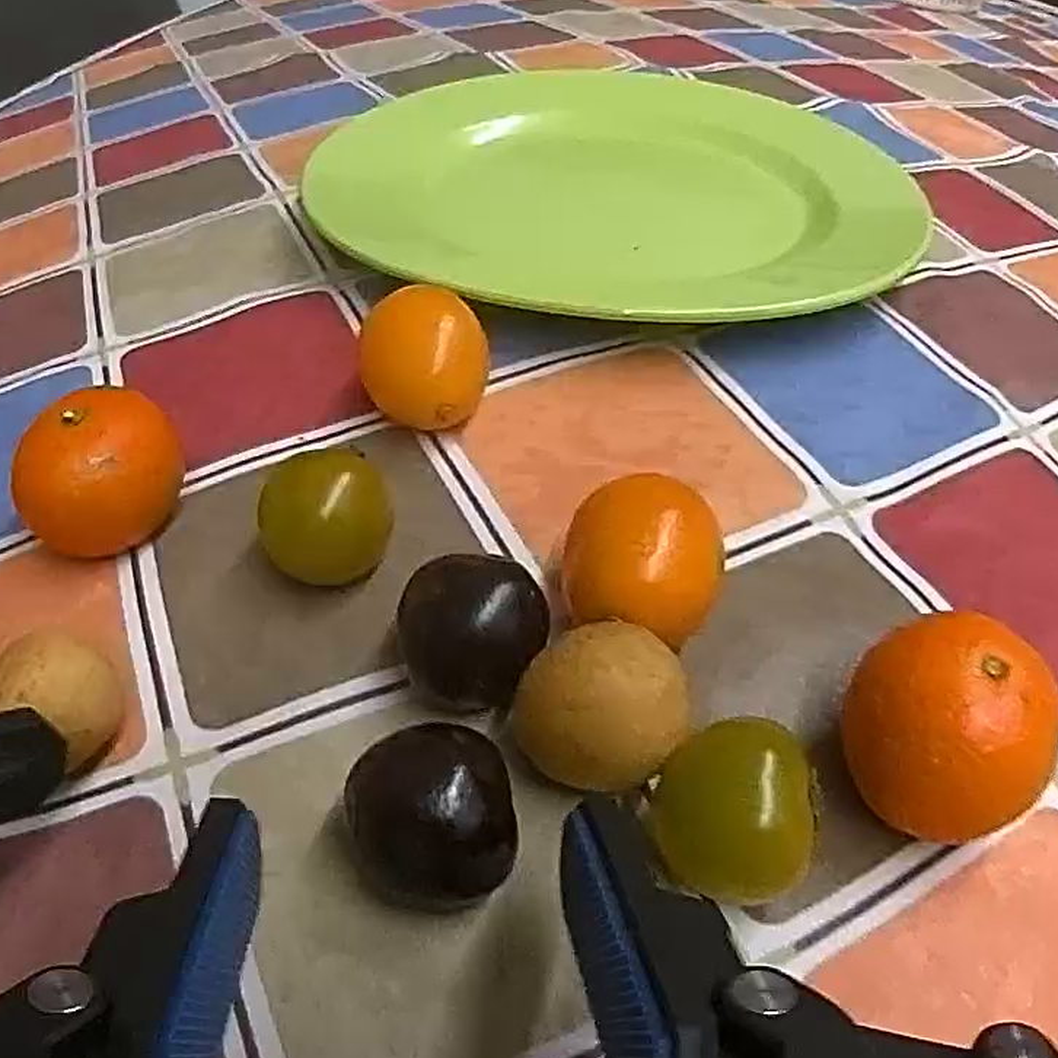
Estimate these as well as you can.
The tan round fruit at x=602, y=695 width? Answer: Somewhere near 2.8 cm.
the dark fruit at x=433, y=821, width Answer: Approximately 2.5 cm.
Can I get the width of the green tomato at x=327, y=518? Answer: About 2.7 cm, judging by the image.
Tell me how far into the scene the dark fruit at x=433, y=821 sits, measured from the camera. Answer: The dark fruit at x=433, y=821 sits about 12.9 cm away.
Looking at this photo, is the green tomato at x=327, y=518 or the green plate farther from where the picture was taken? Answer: That's the green plate.
